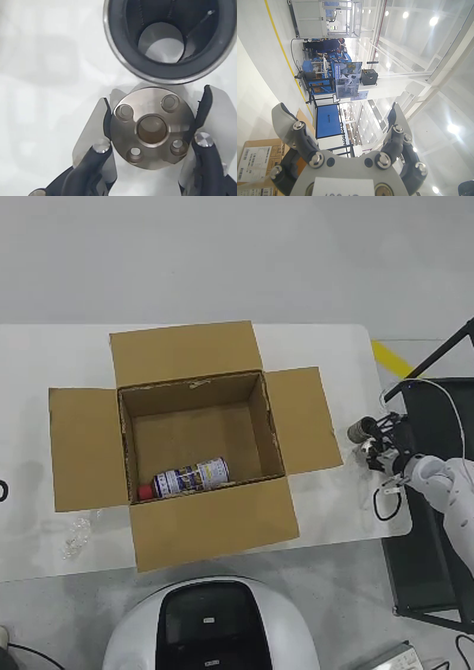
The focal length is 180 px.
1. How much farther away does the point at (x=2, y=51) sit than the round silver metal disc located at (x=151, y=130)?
4.7 centimeters
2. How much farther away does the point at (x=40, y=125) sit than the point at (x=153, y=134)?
4.9 centimeters
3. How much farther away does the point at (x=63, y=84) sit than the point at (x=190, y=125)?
4.5 centimeters
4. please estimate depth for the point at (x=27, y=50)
15.1 centimeters
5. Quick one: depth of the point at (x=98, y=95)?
14.4 centimeters
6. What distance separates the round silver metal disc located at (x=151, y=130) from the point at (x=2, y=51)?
13.6 centimeters
